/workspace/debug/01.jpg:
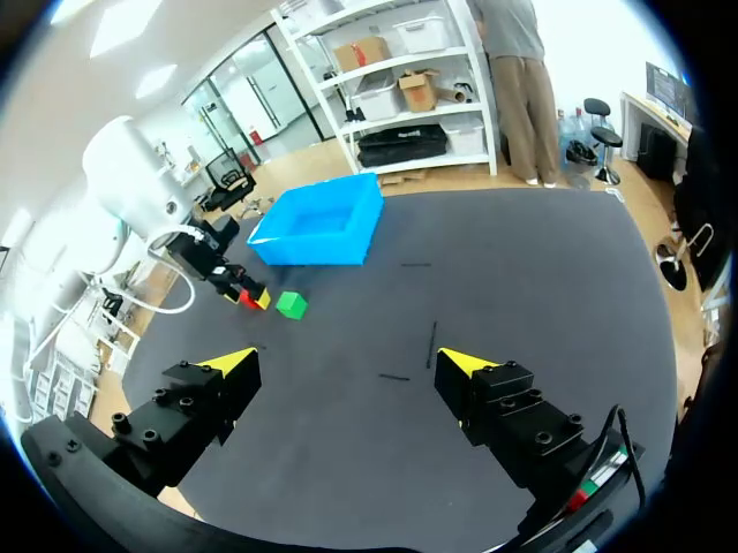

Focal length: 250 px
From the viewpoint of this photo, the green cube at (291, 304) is 347mm away.
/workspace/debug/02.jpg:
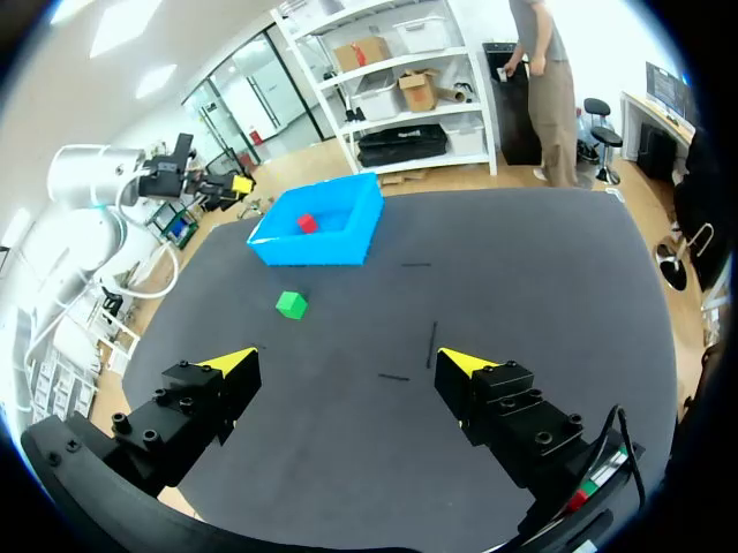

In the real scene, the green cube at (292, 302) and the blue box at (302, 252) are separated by 92mm, point to point.
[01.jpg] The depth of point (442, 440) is 186mm.
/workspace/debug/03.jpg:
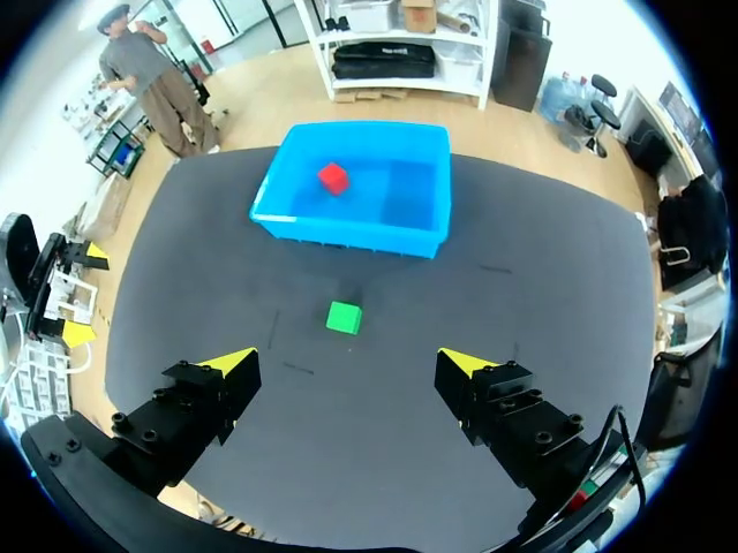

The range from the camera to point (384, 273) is 295mm.
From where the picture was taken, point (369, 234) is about 259mm away.
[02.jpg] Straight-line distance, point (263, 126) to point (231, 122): 661mm.
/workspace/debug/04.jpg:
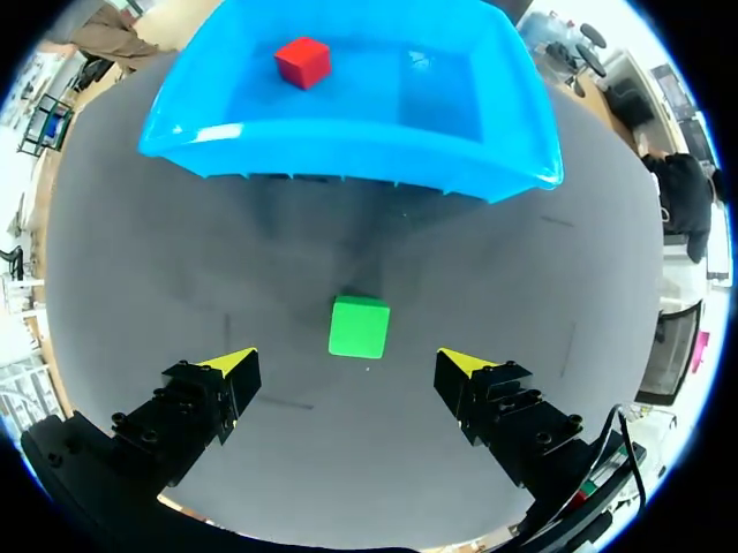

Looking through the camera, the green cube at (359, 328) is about 126mm away.
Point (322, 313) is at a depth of 155mm.
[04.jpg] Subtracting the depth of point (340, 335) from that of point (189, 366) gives -63mm.
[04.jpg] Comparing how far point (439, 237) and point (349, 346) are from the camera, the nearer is point (349, 346).
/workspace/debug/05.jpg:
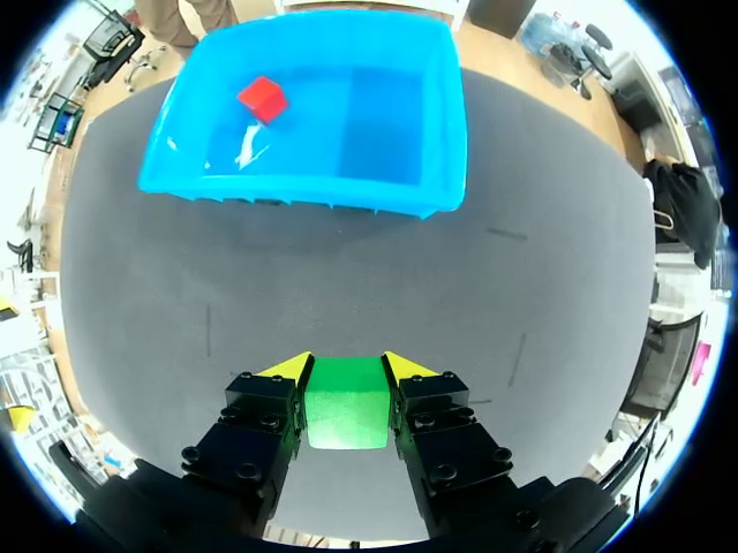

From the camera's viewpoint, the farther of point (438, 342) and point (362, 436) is point (438, 342).
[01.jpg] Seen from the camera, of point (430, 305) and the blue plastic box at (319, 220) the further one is the blue plastic box at (319, 220).
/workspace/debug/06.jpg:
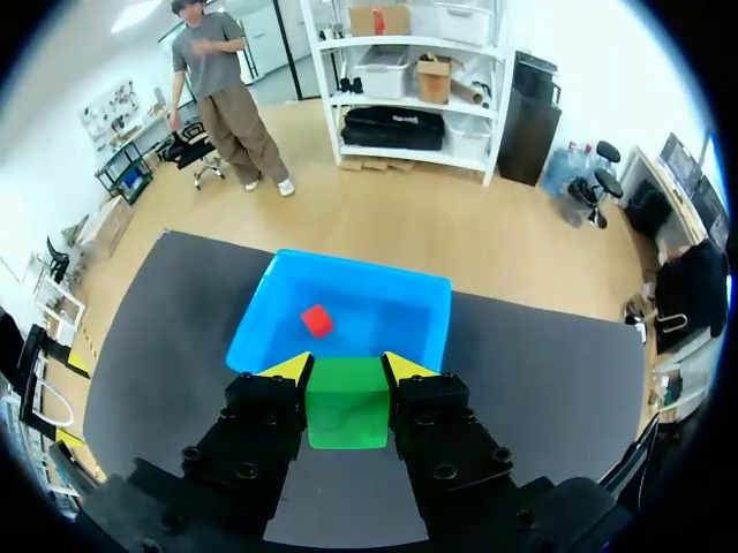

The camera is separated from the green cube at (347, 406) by 85mm.
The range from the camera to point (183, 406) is 269mm.
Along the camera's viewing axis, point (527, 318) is 287mm out.
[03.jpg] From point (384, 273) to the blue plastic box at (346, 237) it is 63mm.
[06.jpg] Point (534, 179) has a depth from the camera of 1341mm.
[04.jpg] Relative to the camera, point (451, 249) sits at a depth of 153mm.
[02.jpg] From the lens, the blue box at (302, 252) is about 401mm away.
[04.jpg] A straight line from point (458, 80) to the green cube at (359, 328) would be 211mm long.
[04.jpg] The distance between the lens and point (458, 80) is 147mm.
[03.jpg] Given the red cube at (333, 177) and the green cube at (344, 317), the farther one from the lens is the red cube.
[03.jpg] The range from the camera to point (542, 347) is 226mm.
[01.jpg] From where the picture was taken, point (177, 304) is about 551mm away.
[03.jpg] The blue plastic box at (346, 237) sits 281mm from the camera.
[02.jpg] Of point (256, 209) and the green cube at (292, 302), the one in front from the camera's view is the green cube at (292, 302).
